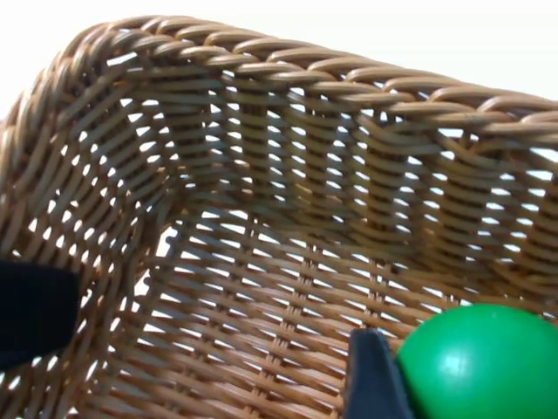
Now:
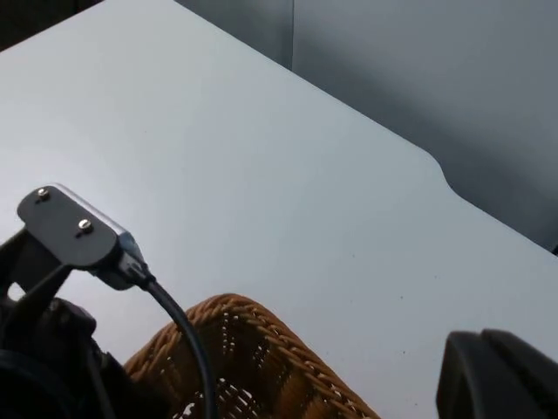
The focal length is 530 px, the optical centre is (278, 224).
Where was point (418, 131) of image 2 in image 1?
out of view
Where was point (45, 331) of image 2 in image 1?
moved
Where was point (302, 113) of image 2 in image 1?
out of view
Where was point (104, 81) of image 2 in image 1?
out of view
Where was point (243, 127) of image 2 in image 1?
out of view
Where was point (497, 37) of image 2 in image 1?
out of view
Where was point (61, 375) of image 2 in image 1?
moved
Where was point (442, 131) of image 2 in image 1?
out of view
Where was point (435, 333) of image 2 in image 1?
out of view
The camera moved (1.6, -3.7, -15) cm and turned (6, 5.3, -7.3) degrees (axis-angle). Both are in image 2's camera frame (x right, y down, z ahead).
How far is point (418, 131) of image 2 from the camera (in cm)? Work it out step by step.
Match in image 1: out of view, so can't triangulate
Depth: about 61.1 cm
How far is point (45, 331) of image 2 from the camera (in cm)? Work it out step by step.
Match in image 1: it moved, so can't triangulate
Depth: about 23.9 cm
